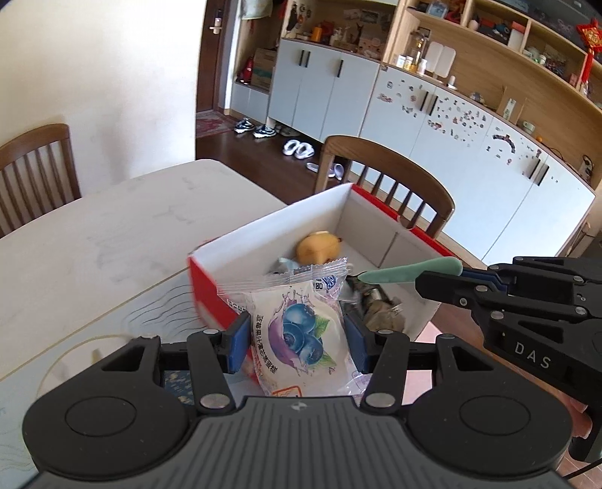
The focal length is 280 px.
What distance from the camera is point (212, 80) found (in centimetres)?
258.4

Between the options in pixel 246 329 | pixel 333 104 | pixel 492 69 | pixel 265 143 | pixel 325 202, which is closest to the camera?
pixel 246 329

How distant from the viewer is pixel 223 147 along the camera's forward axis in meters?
2.273

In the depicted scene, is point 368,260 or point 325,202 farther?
point 368,260

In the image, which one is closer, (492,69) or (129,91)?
(129,91)

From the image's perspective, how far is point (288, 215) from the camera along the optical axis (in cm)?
35.5

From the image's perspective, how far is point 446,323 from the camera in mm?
1375

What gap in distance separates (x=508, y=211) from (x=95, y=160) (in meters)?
2.208

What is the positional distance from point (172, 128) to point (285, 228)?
1069 millimetres

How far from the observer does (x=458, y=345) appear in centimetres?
8.2

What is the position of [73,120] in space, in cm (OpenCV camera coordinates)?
(-85.4, -49.1, 72.9)

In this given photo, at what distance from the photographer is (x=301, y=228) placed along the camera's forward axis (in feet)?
1.301

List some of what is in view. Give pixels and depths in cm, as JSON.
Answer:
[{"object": "blueberry snack packet", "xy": [301, 335], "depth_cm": 12.9}, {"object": "blue patterned mat", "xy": [151, 316], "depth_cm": 31.7}, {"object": "yellow plush toy", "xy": [318, 246], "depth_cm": 39.5}, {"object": "box", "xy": [368, 231], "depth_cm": 43.6}, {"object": "marble table", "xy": [94, 233], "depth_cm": 38.6}]

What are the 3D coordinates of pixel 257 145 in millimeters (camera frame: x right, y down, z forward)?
(-370, -949, 2410)

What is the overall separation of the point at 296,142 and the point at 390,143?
0.859m

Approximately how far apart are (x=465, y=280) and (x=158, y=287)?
1.170 feet

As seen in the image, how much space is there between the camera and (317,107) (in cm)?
205.5

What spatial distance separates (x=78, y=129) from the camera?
76.8cm
